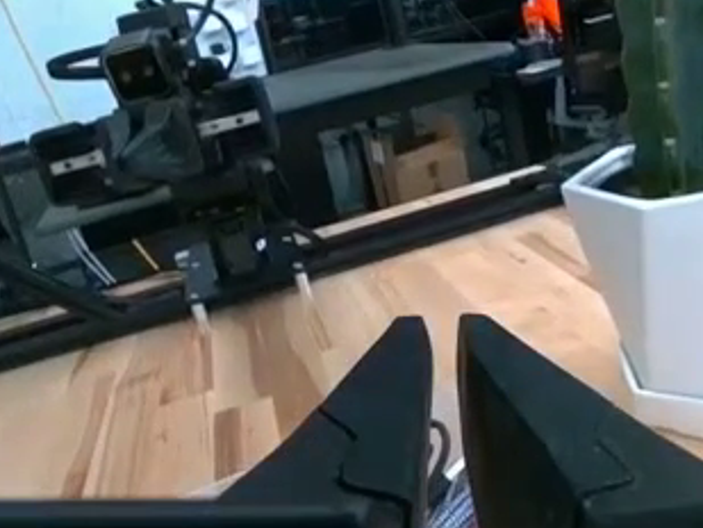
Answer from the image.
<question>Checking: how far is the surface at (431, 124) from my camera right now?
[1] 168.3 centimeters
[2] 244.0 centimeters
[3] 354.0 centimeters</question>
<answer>3</answer>
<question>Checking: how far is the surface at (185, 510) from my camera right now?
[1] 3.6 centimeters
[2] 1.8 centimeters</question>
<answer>1</answer>
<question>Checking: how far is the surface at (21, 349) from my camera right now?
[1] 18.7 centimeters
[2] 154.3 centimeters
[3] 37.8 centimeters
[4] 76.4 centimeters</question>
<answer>4</answer>
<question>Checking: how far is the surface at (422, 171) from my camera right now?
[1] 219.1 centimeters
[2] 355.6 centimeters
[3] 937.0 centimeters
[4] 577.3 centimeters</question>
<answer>2</answer>
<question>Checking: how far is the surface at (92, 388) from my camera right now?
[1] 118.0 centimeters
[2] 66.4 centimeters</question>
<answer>2</answer>
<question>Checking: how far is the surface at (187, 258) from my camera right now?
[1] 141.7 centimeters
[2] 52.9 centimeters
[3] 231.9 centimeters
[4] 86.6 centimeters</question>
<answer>4</answer>
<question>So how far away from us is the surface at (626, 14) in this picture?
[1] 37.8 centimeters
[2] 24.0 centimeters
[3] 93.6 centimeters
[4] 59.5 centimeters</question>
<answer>1</answer>
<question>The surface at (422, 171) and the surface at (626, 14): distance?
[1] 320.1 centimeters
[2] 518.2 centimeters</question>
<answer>1</answer>
